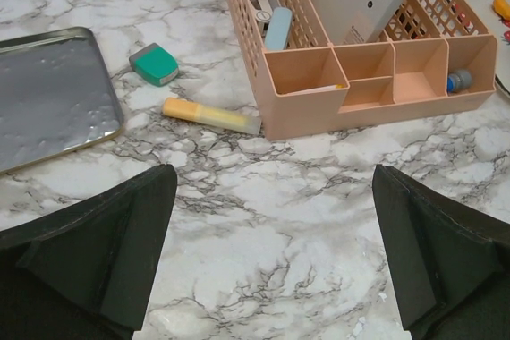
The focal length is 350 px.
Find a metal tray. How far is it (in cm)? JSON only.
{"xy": [60, 107], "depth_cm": 40.7}
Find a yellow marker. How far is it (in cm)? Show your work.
Pixel: (182, 109)
Opposite edges: (163, 105), (260, 126)
Apparent size = sqrt((260 - 163)^2 + (126 - 105)^2) = 99 px
Actual size: about 11.7 cm
Distance = focal length * actual size / apparent size = 350 * 11.7 / 99 = 41.4 cm
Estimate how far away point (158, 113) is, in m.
0.427
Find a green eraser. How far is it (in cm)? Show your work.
Pixel: (152, 63)
Opposite edges: (140, 50), (170, 81)
Apparent size = sqrt((170 - 140)^2 + (81 - 50)^2) = 43 px
Actual size: about 5.7 cm
Distance = focal length * actual size / apparent size = 350 * 5.7 / 43 = 46.4 cm
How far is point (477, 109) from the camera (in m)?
0.516
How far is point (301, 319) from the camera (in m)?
0.328
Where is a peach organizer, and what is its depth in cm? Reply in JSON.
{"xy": [390, 80], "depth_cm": 43.7}
